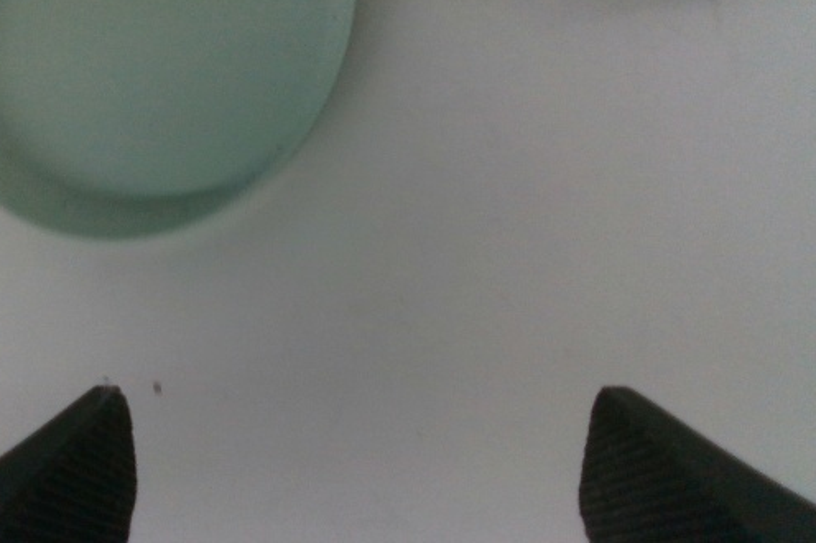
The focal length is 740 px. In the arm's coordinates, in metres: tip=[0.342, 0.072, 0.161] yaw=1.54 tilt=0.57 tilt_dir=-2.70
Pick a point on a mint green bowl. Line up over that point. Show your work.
Mint green bowl: at (139, 83)
Spot straight below the gripper: (458, 395)
Error right in the picture ~ -0.131 m
Error up in the picture ~ 0.127 m
Picture right, in the arm's axes = (cos(yaw), sin(yaw)) = (cos(1.54), sin(1.54)) = (0.031, 1.000)
Picture up, in the arm's axes = (-sin(yaw), cos(yaw)) = (-1.000, 0.031)
Move = error right * picture right + error up * picture up = -0.131 * (0.031, 1.000) + 0.127 * (-1.000, 0.031) = (-0.131, -0.127) m
Target = tip + move = (0.342, 0.072) + (-0.131, -0.127) = (0.211, -0.055) m
Distance to move = sqrt((-0.131)**2 + (-0.127)**2) = 0.182 m
Lined up already (within 0.02 m)? 0.182 >= 0.02, so no
